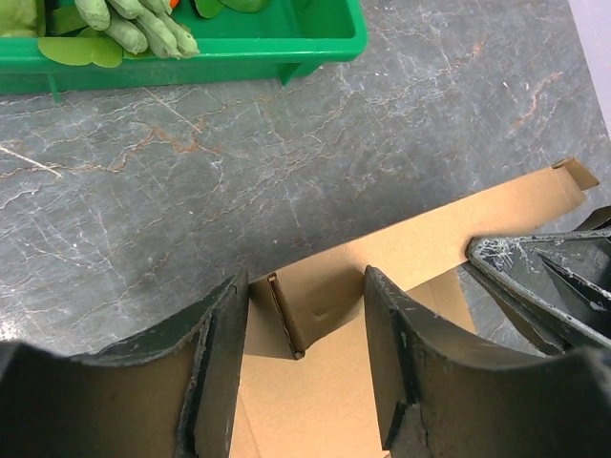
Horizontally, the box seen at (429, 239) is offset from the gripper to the right.
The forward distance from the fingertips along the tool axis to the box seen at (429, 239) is 2.7 cm.
